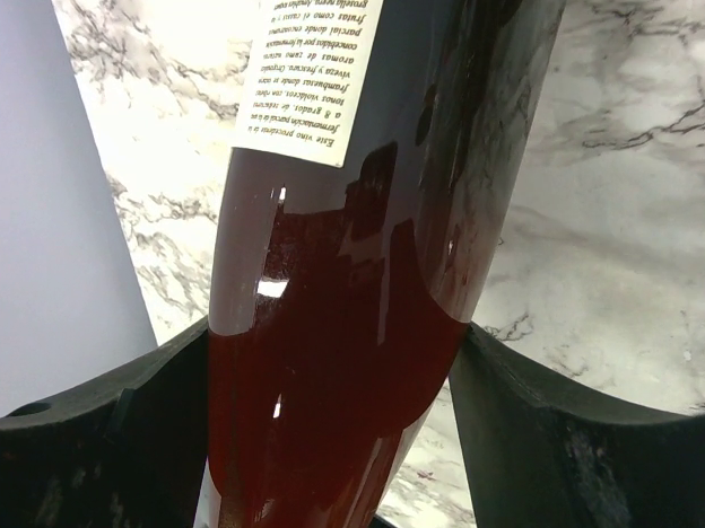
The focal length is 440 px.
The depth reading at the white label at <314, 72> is 0.077 meters.
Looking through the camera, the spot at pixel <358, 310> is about 0.086 meters away.
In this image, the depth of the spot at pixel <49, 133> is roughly 0.426 meters.
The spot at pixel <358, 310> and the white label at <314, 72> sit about 0.044 meters from each other.
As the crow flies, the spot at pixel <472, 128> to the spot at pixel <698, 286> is 0.123 meters.
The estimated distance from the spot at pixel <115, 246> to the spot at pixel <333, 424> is 0.478 meters.
